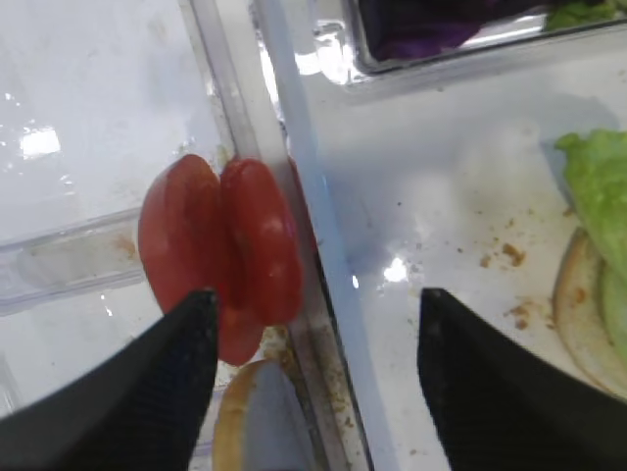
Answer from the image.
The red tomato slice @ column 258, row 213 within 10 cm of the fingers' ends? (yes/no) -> yes
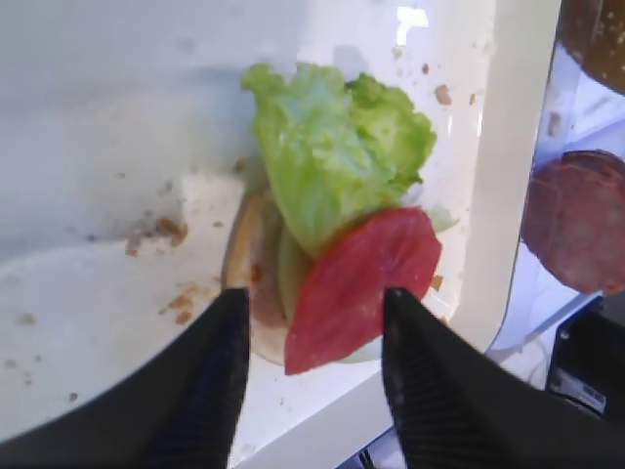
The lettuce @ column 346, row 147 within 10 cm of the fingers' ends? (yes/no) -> yes
